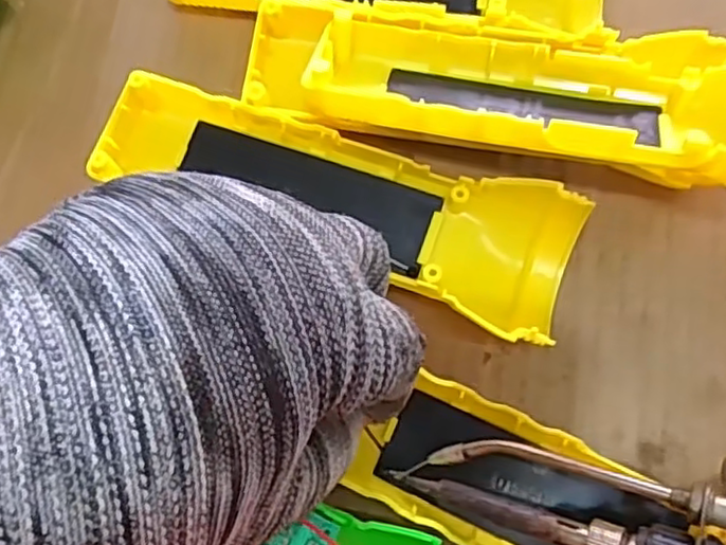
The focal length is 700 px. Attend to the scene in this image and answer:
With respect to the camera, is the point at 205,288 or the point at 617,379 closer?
the point at 205,288

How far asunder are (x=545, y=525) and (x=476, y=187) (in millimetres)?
103

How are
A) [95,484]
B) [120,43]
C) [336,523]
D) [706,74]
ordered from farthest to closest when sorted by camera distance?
[120,43] → [706,74] → [336,523] → [95,484]

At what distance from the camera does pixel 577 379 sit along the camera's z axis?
24.1 centimetres

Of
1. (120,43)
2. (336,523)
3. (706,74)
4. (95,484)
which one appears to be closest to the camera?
(95,484)

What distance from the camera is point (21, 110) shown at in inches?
9.98

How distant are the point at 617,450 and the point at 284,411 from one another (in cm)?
14.7

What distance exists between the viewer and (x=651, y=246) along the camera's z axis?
0.829 feet

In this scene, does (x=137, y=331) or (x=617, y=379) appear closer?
(x=137, y=331)

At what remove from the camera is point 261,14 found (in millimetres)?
245

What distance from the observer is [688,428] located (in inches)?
9.41

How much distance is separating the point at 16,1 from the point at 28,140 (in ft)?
0.190

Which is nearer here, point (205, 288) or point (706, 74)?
point (205, 288)

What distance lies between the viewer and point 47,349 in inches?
4.93

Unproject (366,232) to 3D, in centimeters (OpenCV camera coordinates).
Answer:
(0.1, -1.0, 18.3)

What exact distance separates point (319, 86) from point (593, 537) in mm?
153

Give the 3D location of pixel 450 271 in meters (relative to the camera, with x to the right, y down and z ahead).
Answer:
(0.029, 0.000, 0.237)

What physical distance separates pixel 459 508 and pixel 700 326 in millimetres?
107

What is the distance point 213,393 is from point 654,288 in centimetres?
17.7

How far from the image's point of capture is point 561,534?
0.197 meters

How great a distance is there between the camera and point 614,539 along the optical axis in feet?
0.621

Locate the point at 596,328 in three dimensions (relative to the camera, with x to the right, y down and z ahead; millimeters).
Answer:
(79, 19, 244)

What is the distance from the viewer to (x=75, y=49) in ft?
0.852
